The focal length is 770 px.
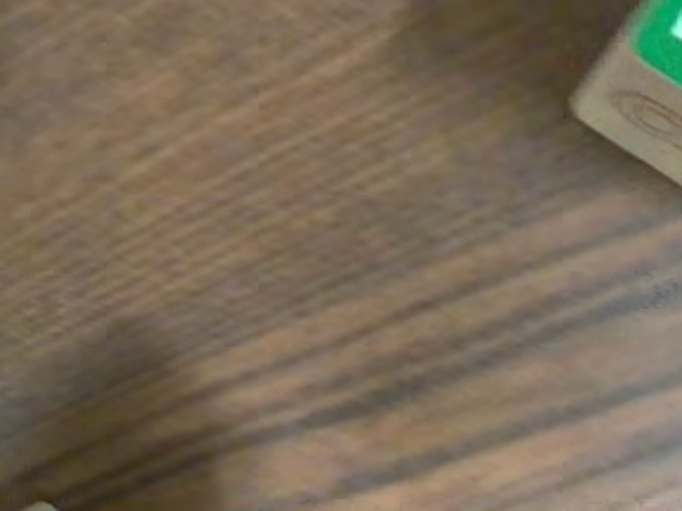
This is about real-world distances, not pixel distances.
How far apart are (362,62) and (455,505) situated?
0.068 metres

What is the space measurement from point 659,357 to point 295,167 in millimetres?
60

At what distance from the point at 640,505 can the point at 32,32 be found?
0.396 ft

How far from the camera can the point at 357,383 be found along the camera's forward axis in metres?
0.118

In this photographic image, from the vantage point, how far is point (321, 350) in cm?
11.9

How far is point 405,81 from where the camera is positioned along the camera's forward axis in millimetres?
120

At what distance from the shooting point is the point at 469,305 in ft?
0.384

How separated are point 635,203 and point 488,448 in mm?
41

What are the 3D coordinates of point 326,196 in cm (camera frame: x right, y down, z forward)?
(-0.3, -0.9, 12.0)

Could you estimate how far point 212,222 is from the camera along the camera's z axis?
0.122 m

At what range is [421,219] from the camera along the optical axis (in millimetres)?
119

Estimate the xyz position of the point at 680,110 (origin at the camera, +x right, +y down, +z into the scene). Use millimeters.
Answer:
(37, -16, 91)

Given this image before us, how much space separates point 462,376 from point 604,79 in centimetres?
4.5

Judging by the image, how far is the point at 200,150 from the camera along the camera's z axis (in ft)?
0.404

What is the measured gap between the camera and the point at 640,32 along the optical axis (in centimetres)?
8.6

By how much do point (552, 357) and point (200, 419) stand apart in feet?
0.179

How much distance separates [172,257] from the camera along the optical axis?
123 mm

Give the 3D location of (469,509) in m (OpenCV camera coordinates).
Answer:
(0.019, 0.038, 0.115)
